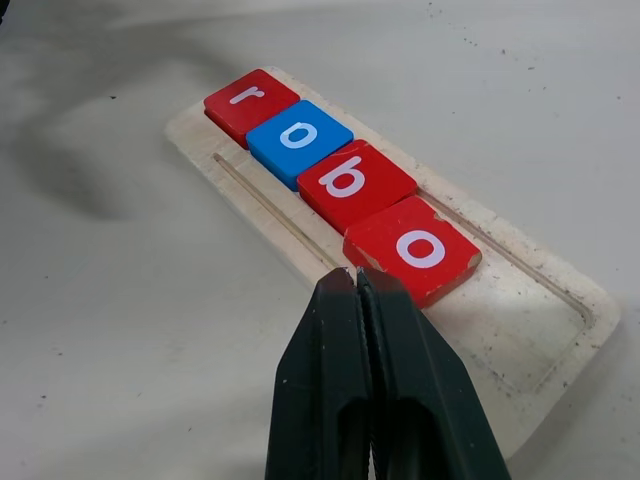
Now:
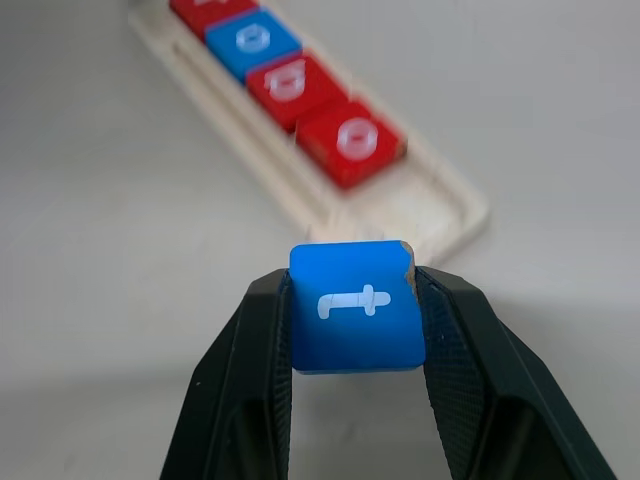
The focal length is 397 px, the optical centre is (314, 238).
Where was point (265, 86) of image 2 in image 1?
[320, 190]
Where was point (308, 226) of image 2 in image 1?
hidden
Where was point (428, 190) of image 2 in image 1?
[535, 293]
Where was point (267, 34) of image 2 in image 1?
[314, 130]
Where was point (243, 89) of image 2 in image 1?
[295, 196]
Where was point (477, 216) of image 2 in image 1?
[609, 322]
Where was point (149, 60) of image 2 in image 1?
[190, 174]
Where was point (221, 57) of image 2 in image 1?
[266, 162]
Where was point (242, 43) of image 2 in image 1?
[288, 144]
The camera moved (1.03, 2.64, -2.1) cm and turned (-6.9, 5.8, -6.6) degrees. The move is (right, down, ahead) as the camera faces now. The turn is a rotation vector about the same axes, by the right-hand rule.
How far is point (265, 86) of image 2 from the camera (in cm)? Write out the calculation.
In image 1: (320, 190)
Lens distortion: small
With the camera's turn undone = (320, 190) rotated by (6.9, -5.8, 6.6) degrees = (288, 139)
Shift in y = 139 - 86 = 53 px
Pixels from centre = 139 - 238 = -99 px
Depth = (focal length * move down - pixels from centre * move ahead) / shift = (397 * 2.64 - (-99) * (-2.1)) / 53 = (1048.08 - 207.9) / 53 = 840.18 / 53 = 15.9 cm
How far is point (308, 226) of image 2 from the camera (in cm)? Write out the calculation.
In image 1: hidden, so can't triangulate
Depth: about 13.5 cm
